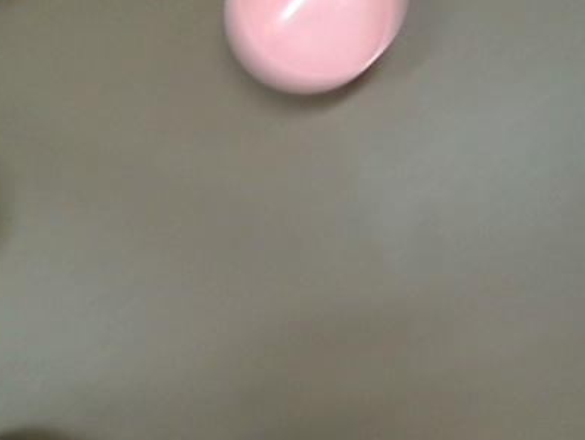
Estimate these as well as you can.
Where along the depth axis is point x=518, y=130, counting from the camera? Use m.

0.489 m

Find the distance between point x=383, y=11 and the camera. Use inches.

18.8 in

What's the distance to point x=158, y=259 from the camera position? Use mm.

538 mm

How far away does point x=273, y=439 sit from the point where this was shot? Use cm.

51.5 cm

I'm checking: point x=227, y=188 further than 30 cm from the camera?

yes

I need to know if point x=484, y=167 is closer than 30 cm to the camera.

no

